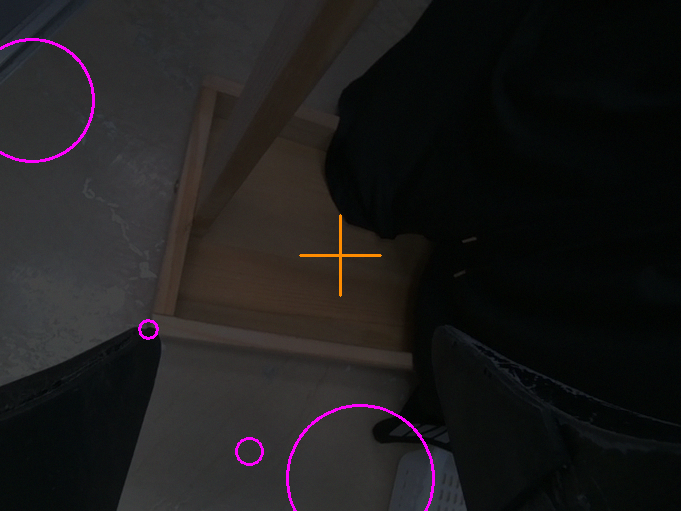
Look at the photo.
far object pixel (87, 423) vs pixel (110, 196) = pixel (110, 196)
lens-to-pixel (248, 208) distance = 45.5cm
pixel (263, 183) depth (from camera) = 46.7cm
